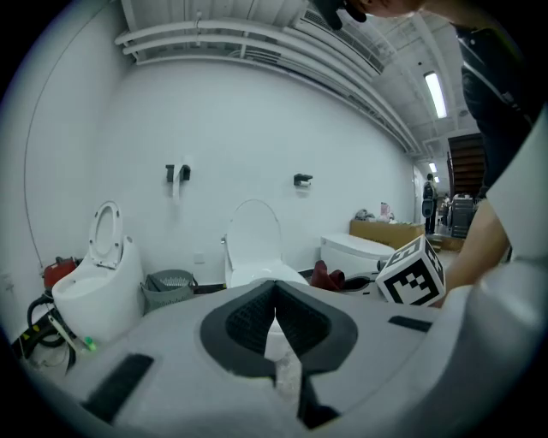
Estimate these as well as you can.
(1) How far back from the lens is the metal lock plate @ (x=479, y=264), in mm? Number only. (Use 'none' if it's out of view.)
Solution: none
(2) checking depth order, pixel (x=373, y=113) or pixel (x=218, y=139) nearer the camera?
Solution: pixel (x=218, y=139)
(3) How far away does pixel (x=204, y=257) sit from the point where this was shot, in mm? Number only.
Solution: 1035
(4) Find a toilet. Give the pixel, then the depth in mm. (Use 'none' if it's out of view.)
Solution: (x=254, y=257), 788 mm
